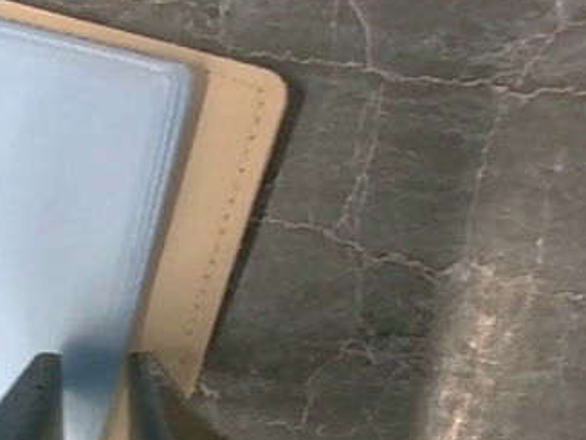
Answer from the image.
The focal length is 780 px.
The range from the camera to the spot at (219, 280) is 15 centimeters.
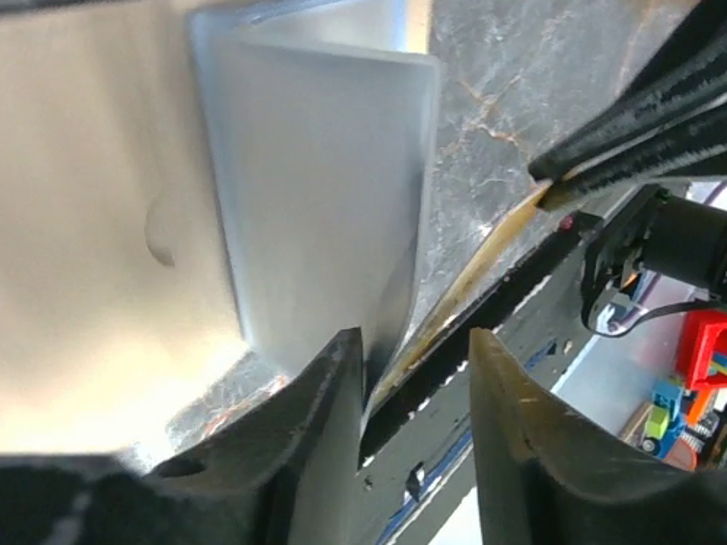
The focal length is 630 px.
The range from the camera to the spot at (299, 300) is 17 centimeters.
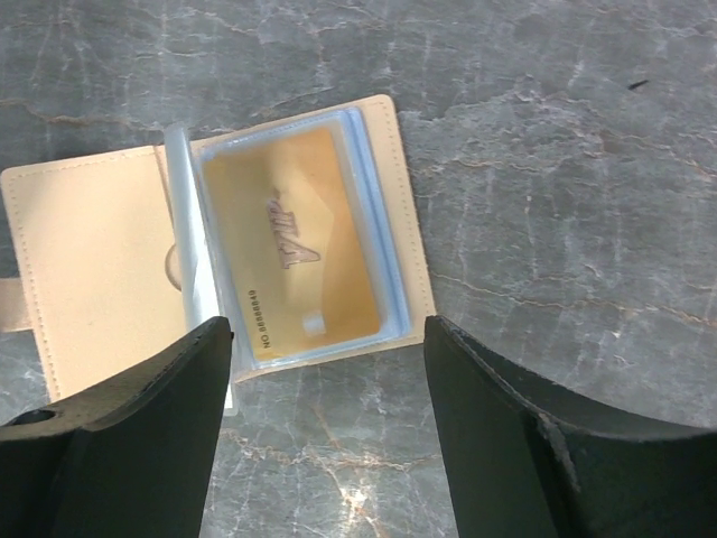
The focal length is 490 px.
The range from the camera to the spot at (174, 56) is 20 centimeters.
